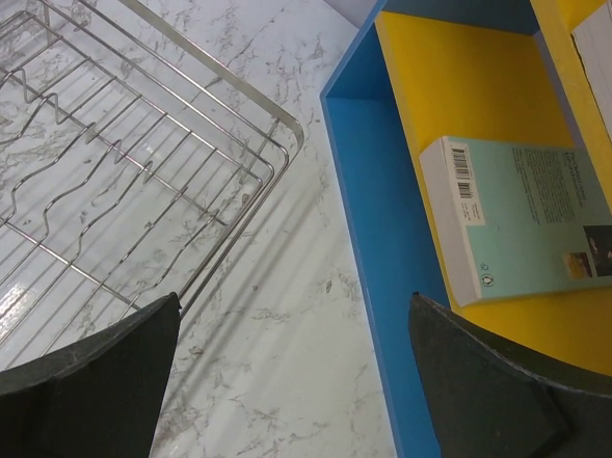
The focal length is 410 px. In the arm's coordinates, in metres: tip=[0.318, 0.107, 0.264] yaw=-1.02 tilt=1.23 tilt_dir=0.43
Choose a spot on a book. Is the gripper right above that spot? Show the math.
Book: pixel (526, 225)
Where the gripper would land: (203, 359)
Error right in the picture ≈ 0.225 m
Error up in the picture ≈ 0.095 m
Picture right, in the arm's axes = (cos(yaw), sin(yaw)) = (cos(-1.02), sin(-1.02)) = (0.523, -0.852)
Picture up, in the arm's axes = (-sin(yaw), cos(yaw)) = (0.852, 0.523)
Move = error right × picture right + error up × picture up = 0.225 × (0.523, -0.852) + 0.095 × (0.852, 0.523) = (0.199, -0.142) m
New position = tip + move = (0.318, 0.107) + (0.199, -0.142) = (0.517, -0.035) m
Length of the move = √(0.199² + (-0.142)²) = 0.244 m
Lined up (within 0.02 m)? 0.244 ≥ 0.02, so no
